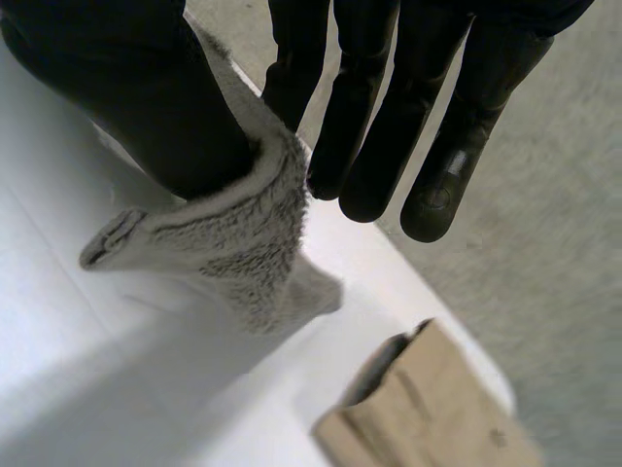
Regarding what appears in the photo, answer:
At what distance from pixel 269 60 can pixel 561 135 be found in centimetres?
53.1

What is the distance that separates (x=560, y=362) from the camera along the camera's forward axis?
24.92 inches

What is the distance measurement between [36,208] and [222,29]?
2.138 ft

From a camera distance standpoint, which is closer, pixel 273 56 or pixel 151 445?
pixel 151 445

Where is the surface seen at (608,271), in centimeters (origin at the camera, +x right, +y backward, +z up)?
(45.8, -57.7, -6.3)

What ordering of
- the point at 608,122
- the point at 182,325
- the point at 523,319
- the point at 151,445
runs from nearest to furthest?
the point at 151,445
the point at 182,325
the point at 608,122
the point at 523,319

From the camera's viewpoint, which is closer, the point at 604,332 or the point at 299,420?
the point at 299,420

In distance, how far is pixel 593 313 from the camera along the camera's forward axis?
597 mm

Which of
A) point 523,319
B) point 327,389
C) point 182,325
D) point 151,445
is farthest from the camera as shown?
point 523,319

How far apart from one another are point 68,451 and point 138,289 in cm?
11.6

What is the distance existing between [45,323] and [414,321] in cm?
46.9

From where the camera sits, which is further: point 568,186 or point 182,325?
point 568,186

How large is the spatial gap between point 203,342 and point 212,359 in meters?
0.015

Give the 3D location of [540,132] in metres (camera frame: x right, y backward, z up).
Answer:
(0.356, -0.580, 0.149)

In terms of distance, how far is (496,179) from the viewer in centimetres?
62.1

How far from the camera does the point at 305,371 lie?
35.3 cm

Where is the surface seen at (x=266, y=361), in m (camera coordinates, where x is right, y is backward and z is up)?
(-0.035, -0.331, -0.113)

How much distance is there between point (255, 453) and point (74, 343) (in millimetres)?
143

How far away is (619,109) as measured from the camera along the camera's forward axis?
532 mm

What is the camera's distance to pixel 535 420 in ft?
2.200

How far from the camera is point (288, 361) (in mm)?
347

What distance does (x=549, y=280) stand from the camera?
0.616 meters

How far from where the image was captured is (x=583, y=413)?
2.076 feet
